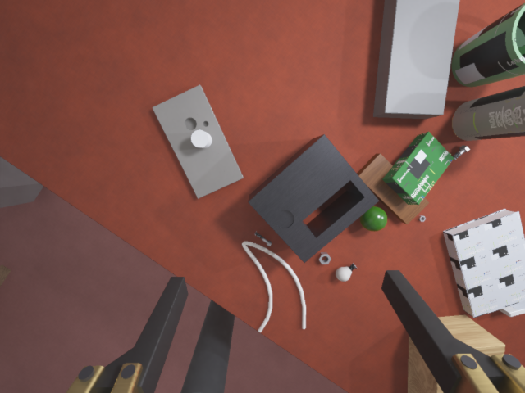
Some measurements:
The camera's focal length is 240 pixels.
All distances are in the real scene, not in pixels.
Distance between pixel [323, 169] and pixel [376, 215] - 5 inches
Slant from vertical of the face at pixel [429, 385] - 0 degrees
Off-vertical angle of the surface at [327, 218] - 0 degrees
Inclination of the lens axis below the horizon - 81 degrees
